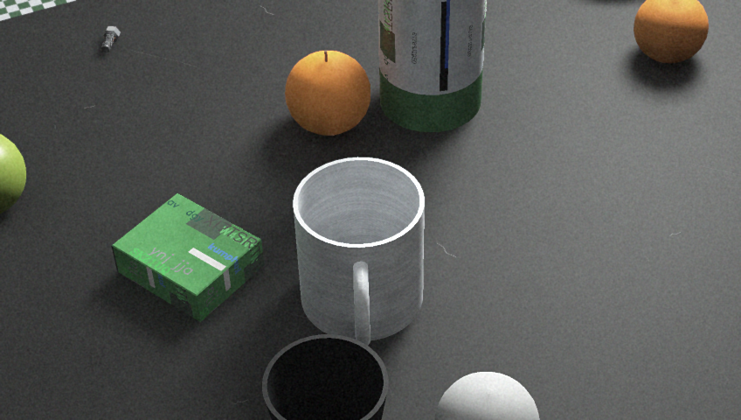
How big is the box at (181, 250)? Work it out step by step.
Actual size ≈ 9.1 cm
Endpoints: (138, 224), (239, 286)
Apparent size = √((239 - 138)² + (286 - 224)²) = 119 px
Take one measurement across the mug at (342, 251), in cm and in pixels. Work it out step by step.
Actual size ≈ 8.7 cm
Endpoints: (297, 251), (423, 251)
Apparent size = 423 - 297 = 126 px
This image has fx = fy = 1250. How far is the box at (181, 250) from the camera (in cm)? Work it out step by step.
Distance from the camera = focal length · actual size / apparent size = 1250 · 9.1 / 119 = 95.6 cm
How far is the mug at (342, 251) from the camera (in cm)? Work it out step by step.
Distance from the camera = focal length · actual size / apparent size = 1250 · 8.7 / 126 = 86.3 cm
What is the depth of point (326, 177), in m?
0.890
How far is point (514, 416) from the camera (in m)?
0.767
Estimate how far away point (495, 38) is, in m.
1.151
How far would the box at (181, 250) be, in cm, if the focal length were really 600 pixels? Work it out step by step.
Distance from the camera = focal length · actual size / apparent size = 600 · 9.1 / 119 = 45.9 cm
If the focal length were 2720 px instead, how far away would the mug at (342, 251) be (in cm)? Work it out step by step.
Distance from the camera = focal length · actual size / apparent size = 2720 · 8.7 / 126 = 187.8 cm
